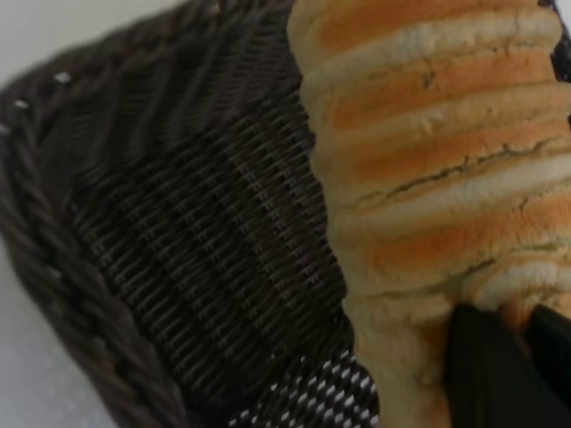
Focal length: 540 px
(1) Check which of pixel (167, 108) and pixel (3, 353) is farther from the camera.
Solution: pixel (167, 108)
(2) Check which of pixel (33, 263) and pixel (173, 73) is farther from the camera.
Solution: pixel (173, 73)
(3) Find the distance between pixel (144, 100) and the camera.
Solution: 28.5 cm
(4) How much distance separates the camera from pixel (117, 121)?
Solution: 27.6 cm
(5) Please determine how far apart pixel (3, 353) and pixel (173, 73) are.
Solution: 15.8 cm
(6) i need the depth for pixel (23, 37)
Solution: 26.4 cm
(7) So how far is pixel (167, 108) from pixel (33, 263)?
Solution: 10.5 cm
